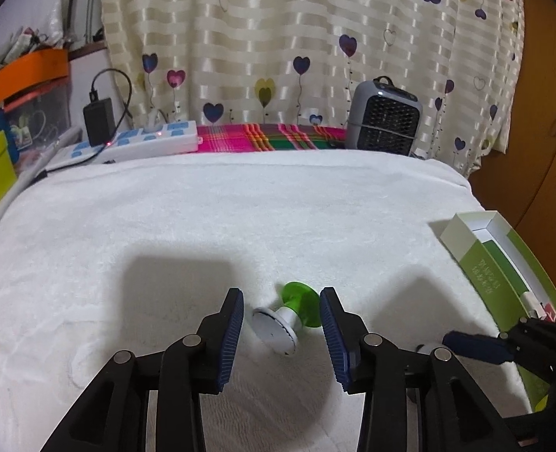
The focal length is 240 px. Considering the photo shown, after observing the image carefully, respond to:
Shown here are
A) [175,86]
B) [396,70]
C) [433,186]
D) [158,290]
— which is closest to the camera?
[158,290]

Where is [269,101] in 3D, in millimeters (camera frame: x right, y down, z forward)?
(-21, -298, 518)

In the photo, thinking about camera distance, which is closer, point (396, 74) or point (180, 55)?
point (180, 55)

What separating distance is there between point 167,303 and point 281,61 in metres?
0.527

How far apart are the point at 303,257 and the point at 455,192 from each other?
31.7cm

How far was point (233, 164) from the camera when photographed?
10.33 inches

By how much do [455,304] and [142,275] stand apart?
0.252m

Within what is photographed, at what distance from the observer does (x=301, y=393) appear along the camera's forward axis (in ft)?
0.352

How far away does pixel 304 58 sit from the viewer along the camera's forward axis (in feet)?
1.437

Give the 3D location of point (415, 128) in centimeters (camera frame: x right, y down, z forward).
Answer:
(21.7, -15.5, 31.0)

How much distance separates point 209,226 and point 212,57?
42.2 cm

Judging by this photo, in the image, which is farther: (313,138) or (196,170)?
(313,138)

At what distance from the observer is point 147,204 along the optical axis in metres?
0.197

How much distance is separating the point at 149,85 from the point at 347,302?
0.552 metres

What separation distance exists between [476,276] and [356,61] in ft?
1.997

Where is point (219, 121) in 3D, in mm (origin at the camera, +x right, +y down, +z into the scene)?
(-132, -237, 492)

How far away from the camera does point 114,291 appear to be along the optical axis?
13.1cm

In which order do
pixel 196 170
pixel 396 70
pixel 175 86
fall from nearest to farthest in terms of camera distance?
pixel 196 170 → pixel 175 86 → pixel 396 70

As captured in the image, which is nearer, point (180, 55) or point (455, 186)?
point (455, 186)

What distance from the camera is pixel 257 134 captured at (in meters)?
0.387

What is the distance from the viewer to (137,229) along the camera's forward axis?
0.570ft

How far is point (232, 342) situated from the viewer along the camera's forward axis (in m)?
0.086

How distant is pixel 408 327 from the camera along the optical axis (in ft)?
0.469
